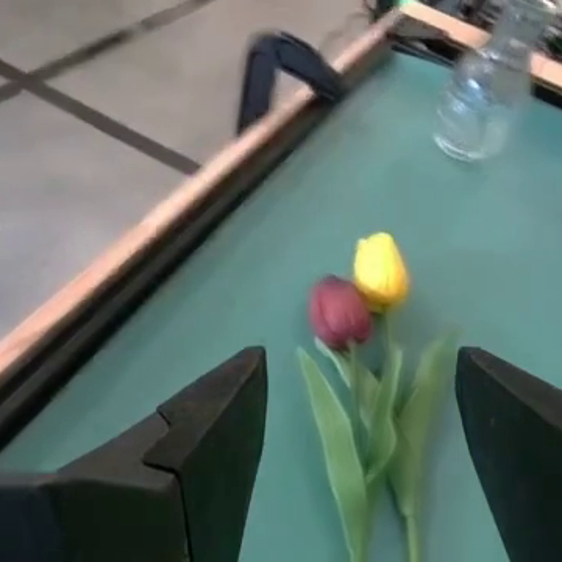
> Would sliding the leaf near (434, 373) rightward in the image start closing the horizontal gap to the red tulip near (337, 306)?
no
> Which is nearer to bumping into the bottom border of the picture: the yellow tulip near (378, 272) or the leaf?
the leaf
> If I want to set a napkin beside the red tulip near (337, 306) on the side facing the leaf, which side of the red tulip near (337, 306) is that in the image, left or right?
right
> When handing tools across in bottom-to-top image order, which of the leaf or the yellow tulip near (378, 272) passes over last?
the yellow tulip
